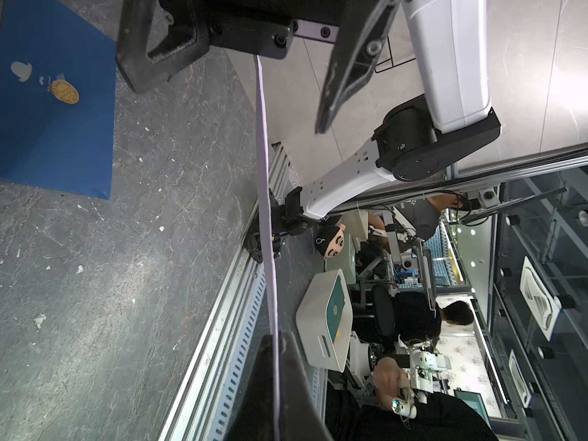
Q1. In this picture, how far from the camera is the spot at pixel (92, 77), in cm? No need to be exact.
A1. It's about 29 cm away.

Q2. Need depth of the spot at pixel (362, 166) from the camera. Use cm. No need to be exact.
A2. It's 40 cm away.

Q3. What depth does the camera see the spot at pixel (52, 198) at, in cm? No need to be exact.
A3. Estimated at 24 cm.

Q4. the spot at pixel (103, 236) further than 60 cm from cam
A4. no

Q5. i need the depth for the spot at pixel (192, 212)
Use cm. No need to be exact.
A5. Its depth is about 41 cm.

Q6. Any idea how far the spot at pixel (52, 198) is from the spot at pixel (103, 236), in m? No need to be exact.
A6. approx 0.06 m

